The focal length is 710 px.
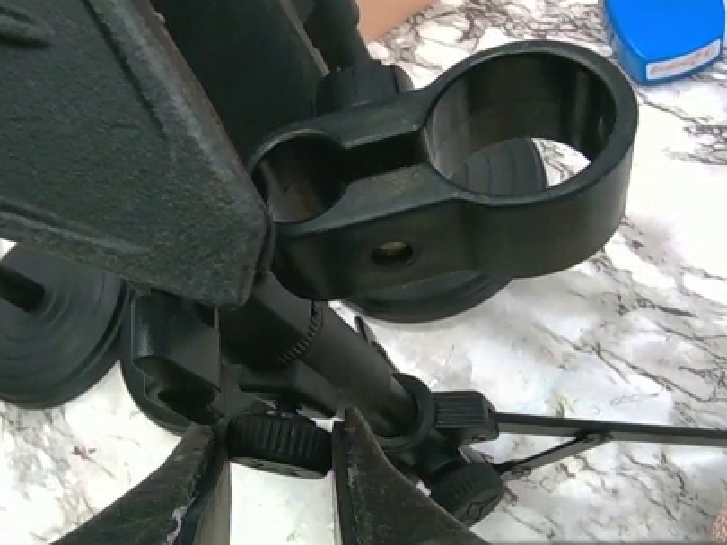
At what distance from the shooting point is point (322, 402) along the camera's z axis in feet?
0.471

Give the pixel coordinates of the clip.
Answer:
[496,149]

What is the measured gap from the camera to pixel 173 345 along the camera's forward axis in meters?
0.101

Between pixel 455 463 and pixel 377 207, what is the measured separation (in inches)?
4.59

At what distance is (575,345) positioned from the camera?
0.925ft

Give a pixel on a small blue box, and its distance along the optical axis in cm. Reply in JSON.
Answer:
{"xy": [661, 15], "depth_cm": 31.7}

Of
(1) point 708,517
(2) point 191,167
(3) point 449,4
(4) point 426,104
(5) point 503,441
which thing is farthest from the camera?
(3) point 449,4

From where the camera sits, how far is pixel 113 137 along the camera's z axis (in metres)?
0.078

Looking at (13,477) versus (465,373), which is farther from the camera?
(13,477)

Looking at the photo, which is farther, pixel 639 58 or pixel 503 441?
pixel 639 58

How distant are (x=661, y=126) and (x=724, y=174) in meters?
0.035

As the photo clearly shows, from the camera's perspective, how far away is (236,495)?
9.3 centimetres

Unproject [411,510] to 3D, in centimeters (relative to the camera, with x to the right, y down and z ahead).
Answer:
(0.6, 3.0, 8.8)

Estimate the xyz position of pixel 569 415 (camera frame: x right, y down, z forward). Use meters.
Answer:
(0.079, 0.055, 0.270)

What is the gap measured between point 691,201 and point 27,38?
0.902ft

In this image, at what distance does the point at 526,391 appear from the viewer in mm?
280

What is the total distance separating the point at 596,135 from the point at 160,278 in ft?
0.212

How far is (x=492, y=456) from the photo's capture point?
10.70 inches

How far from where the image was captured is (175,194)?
79 millimetres

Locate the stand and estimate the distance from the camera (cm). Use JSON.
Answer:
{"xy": [280, 436], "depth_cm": 12.7}
